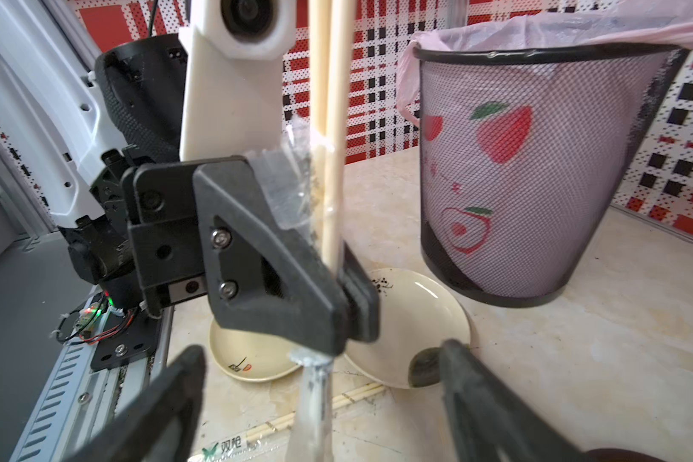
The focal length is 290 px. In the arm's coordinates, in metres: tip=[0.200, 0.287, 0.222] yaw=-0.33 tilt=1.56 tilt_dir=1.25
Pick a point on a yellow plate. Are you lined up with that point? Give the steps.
Yellow plate: at (249, 355)
Where the gripper would land, going straight down: (321, 367)
Gap right in the picture ≈ -0.100 m
Gap up in the picture ≈ 0.158 m
Picture right, in the arm's axes = (cos(yaw), sin(yaw)) = (cos(-0.33), sin(-0.33)) = (0.946, -0.324)
Picture up, in the arm's axes = (-sin(yaw), cos(yaw)) = (0.324, 0.946)
Move = gap right × picture right + gap up × picture up = -0.100 × (0.946, -0.324) + 0.158 × (0.324, 0.946) = (-0.043, 0.182) m
New position = tip + move = (0.200, 0.287) + (-0.043, 0.182) = (0.157, 0.469) m
Distance to move = √((-0.043)² + 0.182²) = 0.187 m
Lined up (within 0.02 m)? 0.187 ≥ 0.02, so no
